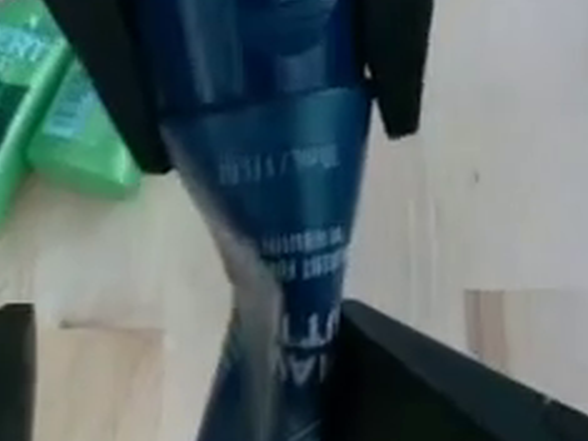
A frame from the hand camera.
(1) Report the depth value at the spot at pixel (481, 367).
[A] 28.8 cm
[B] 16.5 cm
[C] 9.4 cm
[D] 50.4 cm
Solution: [C]
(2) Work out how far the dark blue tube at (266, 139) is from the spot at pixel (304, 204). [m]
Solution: 0.009 m.
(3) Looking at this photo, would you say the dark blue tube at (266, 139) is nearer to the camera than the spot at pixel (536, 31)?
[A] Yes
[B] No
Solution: [A]
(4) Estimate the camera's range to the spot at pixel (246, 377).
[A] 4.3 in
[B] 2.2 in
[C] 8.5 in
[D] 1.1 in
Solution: [A]
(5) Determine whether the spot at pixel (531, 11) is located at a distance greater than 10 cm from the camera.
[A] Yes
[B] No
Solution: [A]
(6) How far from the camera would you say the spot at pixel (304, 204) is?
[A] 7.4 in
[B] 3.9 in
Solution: [B]
